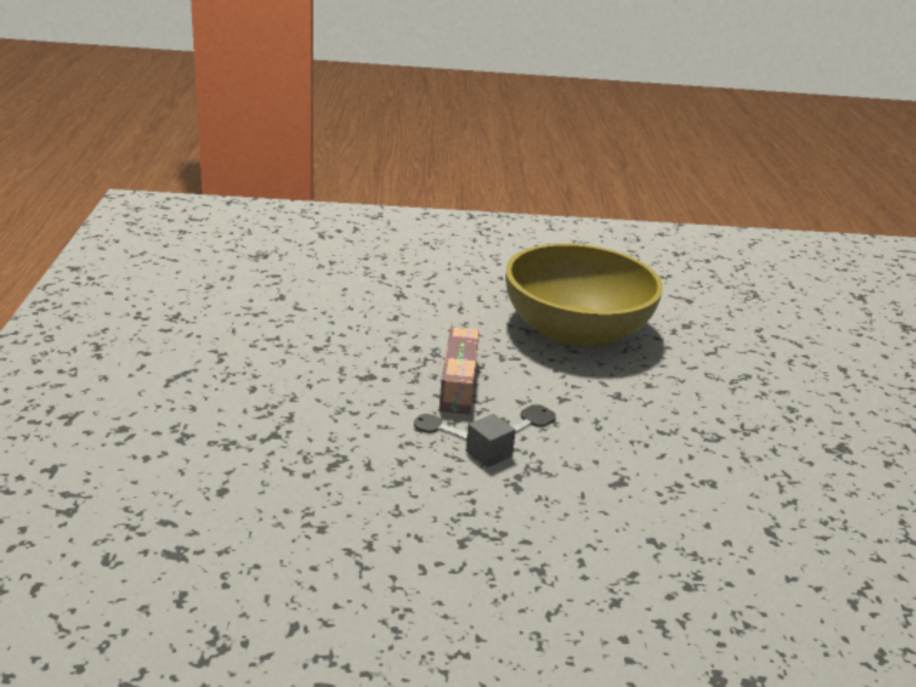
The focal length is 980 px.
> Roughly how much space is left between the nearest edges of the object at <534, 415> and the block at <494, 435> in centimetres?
1.9 centimetres.
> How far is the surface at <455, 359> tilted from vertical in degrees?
90 degrees.
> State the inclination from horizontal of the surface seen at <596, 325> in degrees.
79 degrees.
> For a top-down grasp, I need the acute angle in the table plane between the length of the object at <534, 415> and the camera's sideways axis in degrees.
46 degrees.
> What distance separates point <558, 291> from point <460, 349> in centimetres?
18.4 centimetres.
